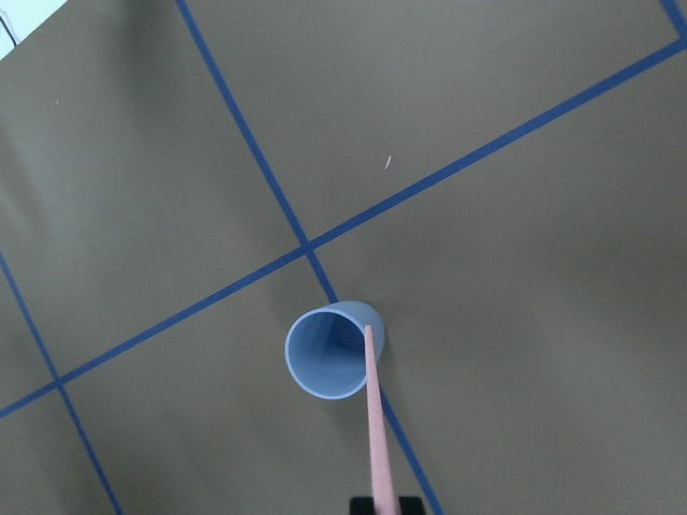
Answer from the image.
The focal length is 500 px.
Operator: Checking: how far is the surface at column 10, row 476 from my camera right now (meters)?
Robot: 0.707
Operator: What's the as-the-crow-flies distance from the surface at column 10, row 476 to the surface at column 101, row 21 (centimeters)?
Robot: 63.6
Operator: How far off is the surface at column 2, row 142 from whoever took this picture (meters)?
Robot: 0.647
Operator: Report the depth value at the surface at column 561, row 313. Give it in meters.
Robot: 0.460
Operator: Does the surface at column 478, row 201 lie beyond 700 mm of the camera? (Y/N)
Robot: N
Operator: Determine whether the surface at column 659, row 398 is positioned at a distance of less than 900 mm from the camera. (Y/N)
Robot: Y
